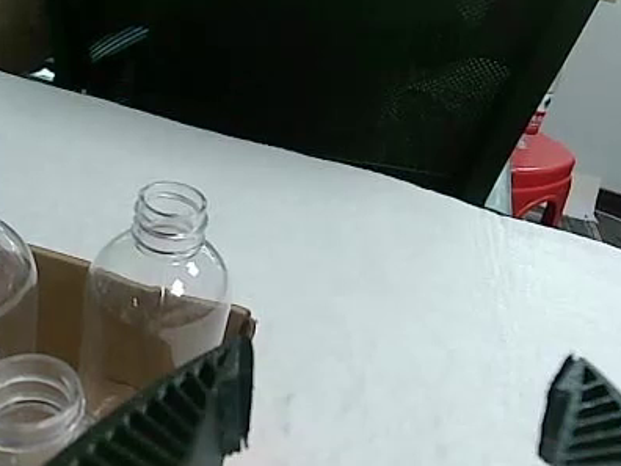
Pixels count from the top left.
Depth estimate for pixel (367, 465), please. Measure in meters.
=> About 0.274 meters.
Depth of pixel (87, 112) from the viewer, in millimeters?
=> About 451 millimeters.
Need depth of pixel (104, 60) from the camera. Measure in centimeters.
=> About 63.8 centimeters.
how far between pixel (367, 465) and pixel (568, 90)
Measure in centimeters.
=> About 194.6 centimeters.
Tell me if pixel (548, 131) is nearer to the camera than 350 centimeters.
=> Yes.
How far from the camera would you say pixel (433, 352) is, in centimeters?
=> About 33.8 centimeters.
